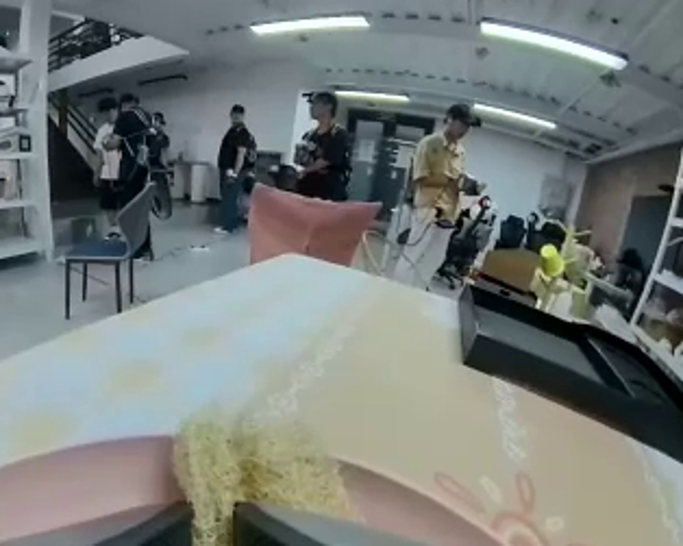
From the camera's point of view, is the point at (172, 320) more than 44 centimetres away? no
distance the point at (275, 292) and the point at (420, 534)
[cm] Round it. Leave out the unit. 31
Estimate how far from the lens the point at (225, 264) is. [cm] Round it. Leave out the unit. 311
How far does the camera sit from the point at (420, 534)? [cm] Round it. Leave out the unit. 11
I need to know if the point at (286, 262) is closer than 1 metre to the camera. yes
